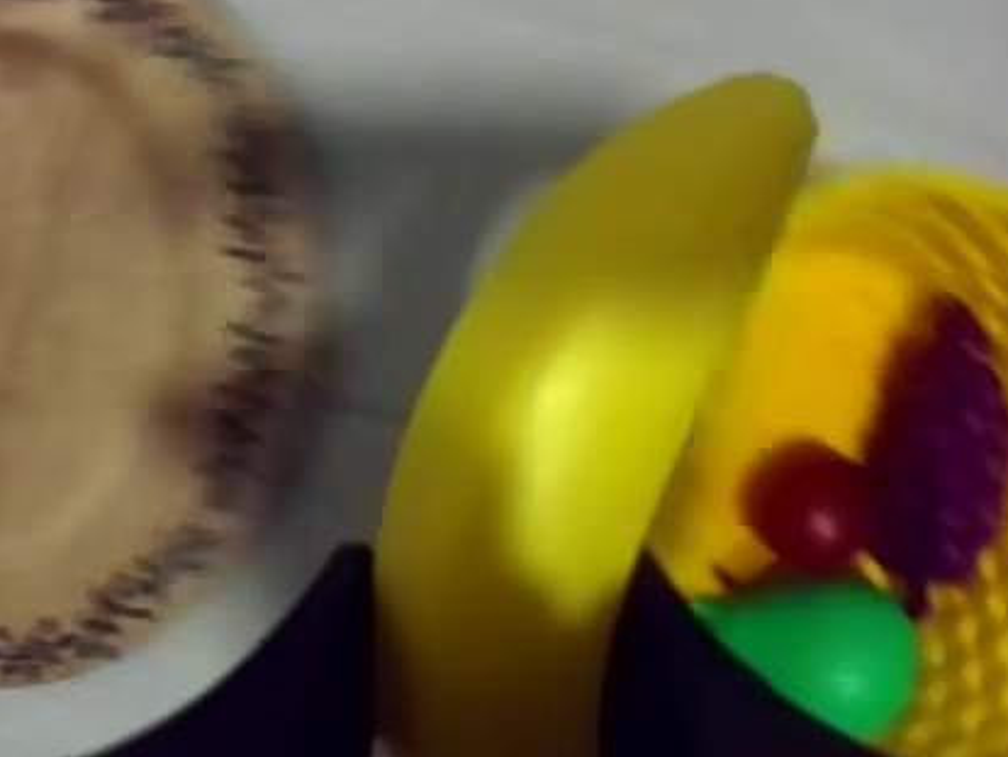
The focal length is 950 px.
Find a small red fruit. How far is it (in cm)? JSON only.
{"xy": [807, 500], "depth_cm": 32.2}
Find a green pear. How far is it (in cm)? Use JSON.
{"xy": [819, 648], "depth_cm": 30.6}
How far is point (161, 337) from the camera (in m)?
0.324
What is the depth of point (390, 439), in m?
0.339
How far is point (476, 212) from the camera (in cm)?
34.1
